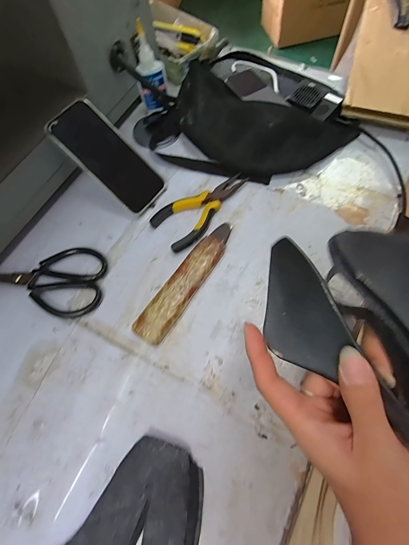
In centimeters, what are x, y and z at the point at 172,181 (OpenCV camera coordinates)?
(-5.1, -14.3, 47.3)

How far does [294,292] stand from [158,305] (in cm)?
18.5

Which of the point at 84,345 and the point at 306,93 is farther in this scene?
the point at 306,93

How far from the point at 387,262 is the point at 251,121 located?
30.2 cm

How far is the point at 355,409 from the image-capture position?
0.205 metres

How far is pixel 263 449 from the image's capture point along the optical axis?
0.318 meters

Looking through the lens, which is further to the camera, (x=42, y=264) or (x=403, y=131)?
(x=403, y=131)

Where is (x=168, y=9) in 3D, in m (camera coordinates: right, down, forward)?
(-0.071, -0.512, 0.585)

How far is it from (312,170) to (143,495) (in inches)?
18.49

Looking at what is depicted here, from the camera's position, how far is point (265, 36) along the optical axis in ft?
6.430

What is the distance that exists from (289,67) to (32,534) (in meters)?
0.760

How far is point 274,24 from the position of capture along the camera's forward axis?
5.916ft

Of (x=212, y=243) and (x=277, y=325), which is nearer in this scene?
(x=277, y=325)

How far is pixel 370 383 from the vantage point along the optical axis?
0.664 feet

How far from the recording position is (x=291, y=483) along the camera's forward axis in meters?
0.304

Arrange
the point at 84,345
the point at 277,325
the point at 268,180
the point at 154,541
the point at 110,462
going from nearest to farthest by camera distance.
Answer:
the point at 277,325, the point at 154,541, the point at 110,462, the point at 84,345, the point at 268,180

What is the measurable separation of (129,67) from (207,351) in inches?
17.05

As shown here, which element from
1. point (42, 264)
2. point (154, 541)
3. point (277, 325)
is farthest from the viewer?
point (42, 264)

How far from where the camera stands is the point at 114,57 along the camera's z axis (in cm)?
45.0

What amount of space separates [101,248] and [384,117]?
46.9 cm

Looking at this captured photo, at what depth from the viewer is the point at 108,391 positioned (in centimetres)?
35.1

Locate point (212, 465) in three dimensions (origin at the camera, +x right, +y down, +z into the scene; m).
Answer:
(0.009, 0.203, 0.316)

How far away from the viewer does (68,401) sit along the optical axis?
0.350 meters
